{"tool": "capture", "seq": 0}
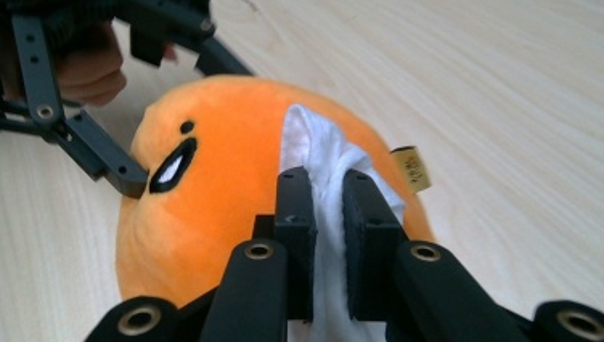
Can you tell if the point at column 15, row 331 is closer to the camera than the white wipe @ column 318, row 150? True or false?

False

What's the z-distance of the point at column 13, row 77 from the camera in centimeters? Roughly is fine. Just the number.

15

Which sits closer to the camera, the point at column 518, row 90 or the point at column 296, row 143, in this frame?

point at column 296, row 143

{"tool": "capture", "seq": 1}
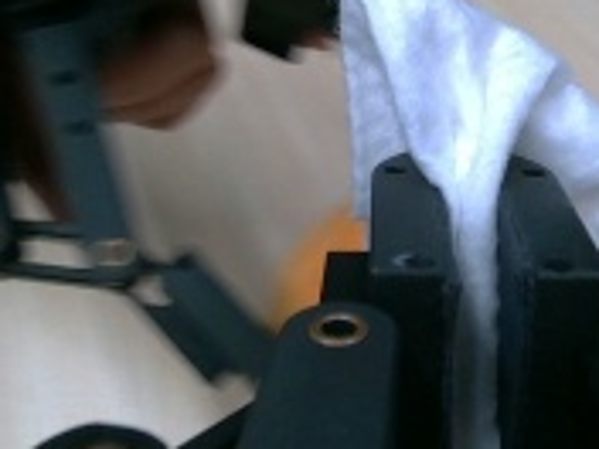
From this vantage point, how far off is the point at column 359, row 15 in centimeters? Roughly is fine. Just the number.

12

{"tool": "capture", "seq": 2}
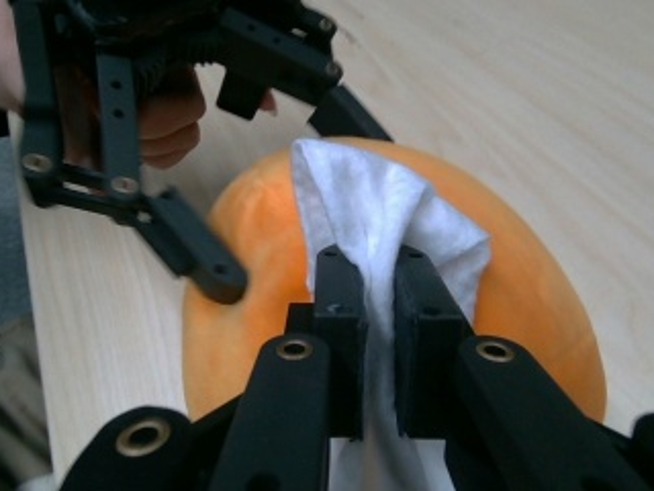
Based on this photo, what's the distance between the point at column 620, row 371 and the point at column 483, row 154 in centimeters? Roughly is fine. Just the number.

14

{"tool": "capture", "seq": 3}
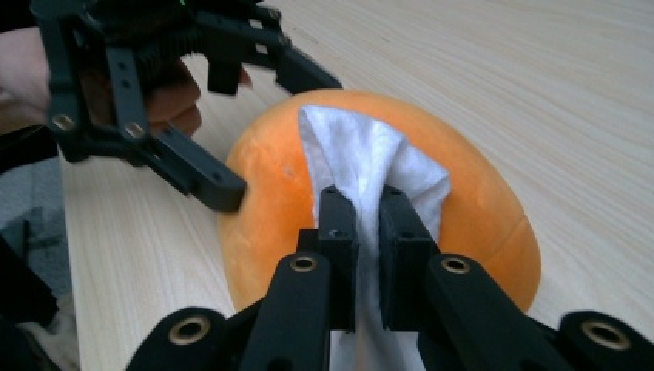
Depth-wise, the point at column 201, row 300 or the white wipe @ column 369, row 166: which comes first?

white wipe @ column 369, row 166

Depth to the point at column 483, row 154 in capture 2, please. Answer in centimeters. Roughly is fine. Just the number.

26

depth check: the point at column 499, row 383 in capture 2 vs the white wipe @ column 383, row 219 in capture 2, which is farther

white wipe @ column 383, row 219 in capture 2

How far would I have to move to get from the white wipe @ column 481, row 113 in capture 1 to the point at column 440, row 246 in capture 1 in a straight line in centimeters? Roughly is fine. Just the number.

3

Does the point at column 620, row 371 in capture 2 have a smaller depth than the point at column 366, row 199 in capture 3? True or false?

False

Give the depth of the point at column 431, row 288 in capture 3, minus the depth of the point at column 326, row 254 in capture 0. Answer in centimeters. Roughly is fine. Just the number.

-2

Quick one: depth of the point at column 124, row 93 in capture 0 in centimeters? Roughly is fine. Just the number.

28

